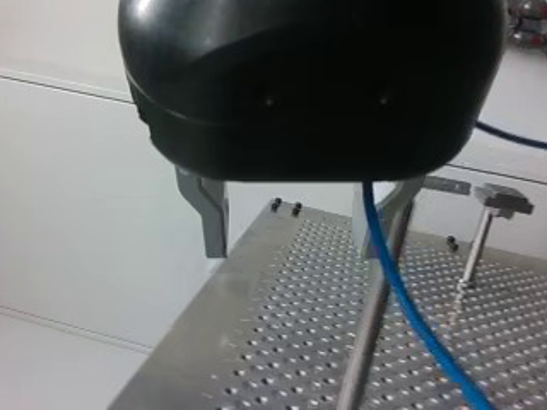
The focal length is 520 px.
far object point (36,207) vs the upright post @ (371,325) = point (36,207)
